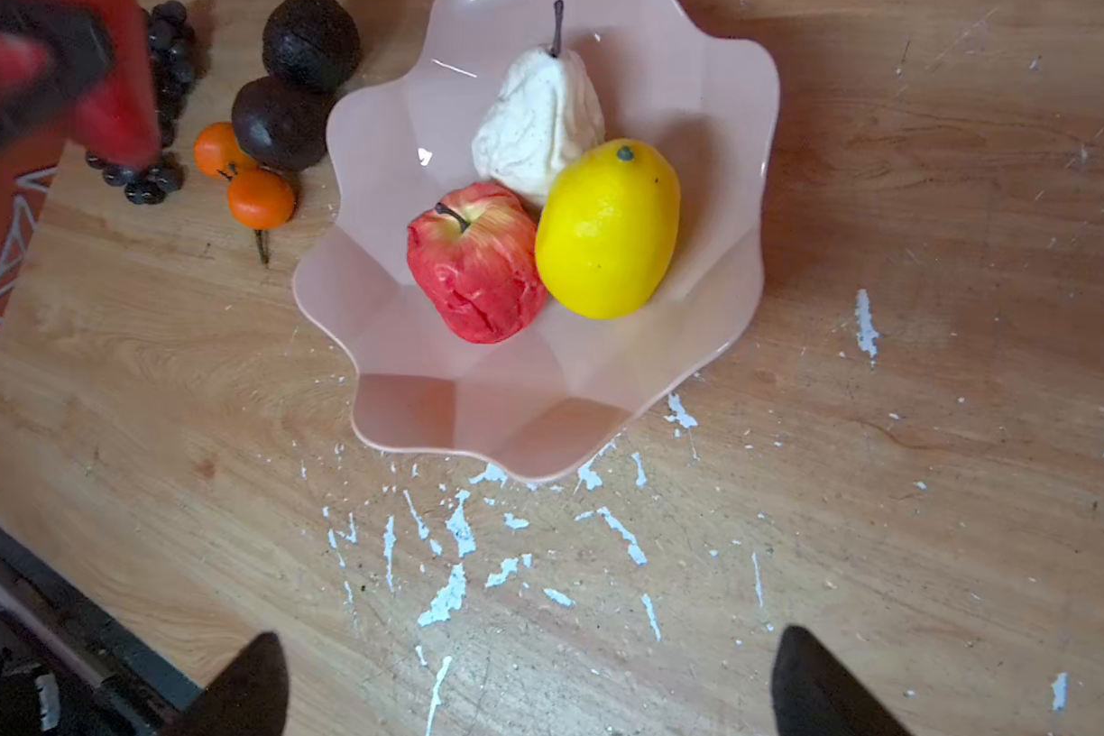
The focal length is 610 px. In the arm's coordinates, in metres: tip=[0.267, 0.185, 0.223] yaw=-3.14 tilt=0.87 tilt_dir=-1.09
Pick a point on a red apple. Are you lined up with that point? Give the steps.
Red apple: pixel (471, 238)
Going straight down, the gripper lands at: (746, 552)
Gap right in the picture ≈ -0.098 m
Gap up in the picture ≈ 0.131 m
Picture right, in the arm's axes = (cos(yaw), sin(yaw)) = (cos(-3.14), sin(-3.14)) = (-1.000, -0.002)
Picture up, in the arm's axes = (-sin(yaw), cos(yaw)) = (0.002, -1.000)
Move = gap right × picture right + gap up × picture up = -0.098 × (-1.000, -0.002) + 0.131 × (0.002, -1.000) = (0.098, -0.131) m
Target = tip + move = (0.267, 0.185) + (0.098, -0.131) = (0.365, 0.054) m
Distance to move = √(0.098² + (-0.131)²) = 0.164 m
Lined up (within 0.02 m)? 0.164 ≥ 0.02, so no
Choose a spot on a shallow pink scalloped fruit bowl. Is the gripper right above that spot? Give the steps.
Shallow pink scalloped fruit bowl: pixel (525, 404)
Going straight down, the gripper lands at: (746, 552)
Gap right in the picture ≈ -0.092 m
Gap up in the picture ≈ 0.064 m
Picture right, in the arm's axes = (cos(yaw), sin(yaw)) = (cos(-3.14), sin(-3.14)) = (-1.000, -0.002)
Picture up, in the arm's axes = (-sin(yaw), cos(yaw)) = (0.002, -1.000)
Move = gap right × picture right + gap up × picture up = -0.092 × (-1.000, -0.002) + 0.064 × (0.002, -1.000) = (0.092, -0.064) m
Target = tip + move = (0.267, 0.185) + (0.092, -0.064) = (0.359, 0.121) m
Distance to move = √(0.092² + (-0.064)²) = 0.112 m
Lined up (within 0.02 m)? 0.112 ≥ 0.02, so no
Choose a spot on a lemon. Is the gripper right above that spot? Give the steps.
Lemon: pixel (609, 224)
Going straight down, the gripper lands at: (746, 552)
Gap right in the picture ≈ -0.027 m
Gap up in the picture ≈ 0.120 m
Picture right, in the arm's axes = (cos(yaw), sin(yaw)) = (cos(-3.14), sin(-3.14)) = (-1.000, -0.002)
Picture up, in the arm's axes = (-sin(yaw), cos(yaw)) = (0.002, -1.000)
Move = gap right × picture right + gap up × picture up = -0.027 × (-1.000, -0.002) + 0.120 × (0.002, -1.000) = (0.027, -0.120) m
Target = tip + move = (0.267, 0.185) + (0.027, -0.120) = (0.294, 0.065) m
Distance to move = √(0.027² + (-0.120)²) = 0.123 m
Lined up (within 0.02 m)? 0.123 ≥ 0.02, so no
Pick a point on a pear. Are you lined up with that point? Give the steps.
Pear: pixel (543, 122)
Going straight down, the gripper lands at: (746, 552)
Gap right in the picture ≈ -0.059 m
Gap up in the picture ≈ 0.177 m
Picture right, in the arm's axes = (cos(yaw), sin(yaw)) = (cos(-3.14), sin(-3.14)) = (-1.000, -0.002)
Picture up, in the arm's axes = (-sin(yaw), cos(yaw)) = (0.002, -1.000)
Move = gap right × picture right + gap up × picture up = -0.059 × (-1.000, -0.002) + 0.177 × (0.002, -1.000) = (0.059, -0.177) m
Target = tip + move = (0.267, 0.185) + (0.059, -0.177) = (0.326, 0.008) m
Distance to move = √(0.059² + (-0.177)²) = 0.187 m
Lined up (within 0.02 m)? 0.187 ≥ 0.02, so no
